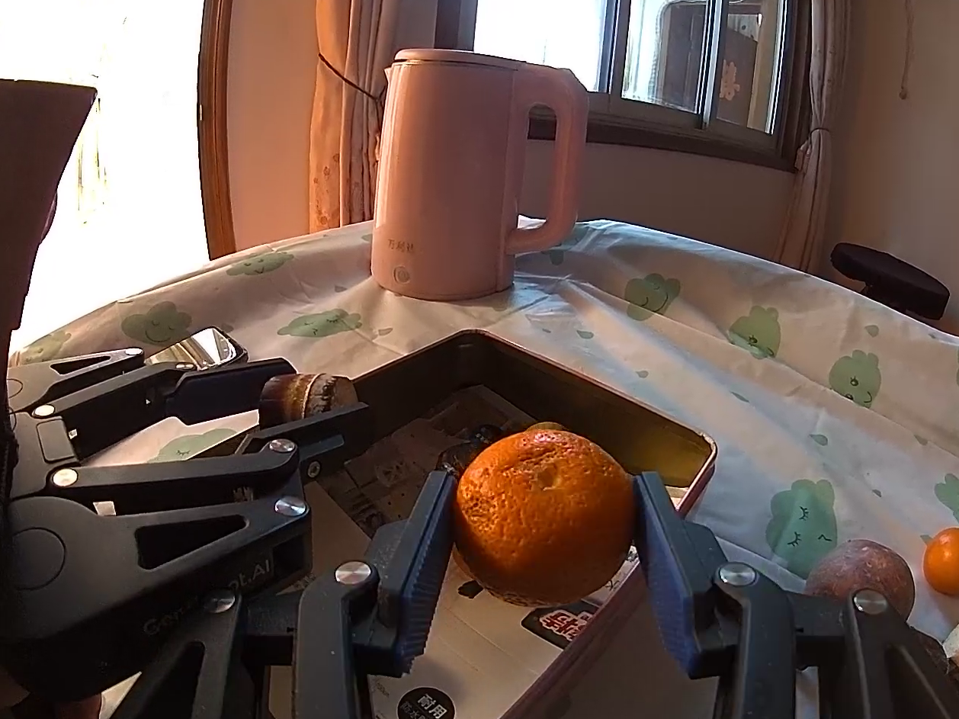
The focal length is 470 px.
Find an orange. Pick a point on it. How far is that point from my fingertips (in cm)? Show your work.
Where the fingertips would meet: pixel (544, 490), depth ≈ 12.9 cm
Orange: pixel (545, 511), depth ≈ 9.7 cm
Forward = object depth - fingertip depth = 9.7 - 12.9 = -3.2 cm
Right of the fingertips ≈ 0.0 cm
Down from the fingertips ≈ -0.4 cm
Total distance = √(forward² + right² + down²) = √((-3.2)² + 0.0² + (-0.4)²) = 3.2 cm
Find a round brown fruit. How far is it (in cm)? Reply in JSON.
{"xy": [863, 563], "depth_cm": 13.2}
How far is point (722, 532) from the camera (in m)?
0.198
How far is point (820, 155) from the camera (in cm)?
177.1
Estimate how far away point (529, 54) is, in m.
1.131
